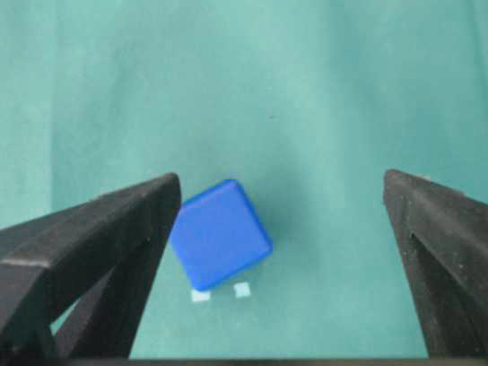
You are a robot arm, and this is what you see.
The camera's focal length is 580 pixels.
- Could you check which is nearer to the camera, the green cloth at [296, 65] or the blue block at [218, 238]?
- The blue block
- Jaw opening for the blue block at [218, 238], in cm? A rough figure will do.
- 4 cm
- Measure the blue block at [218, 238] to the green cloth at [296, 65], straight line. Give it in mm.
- 101 mm
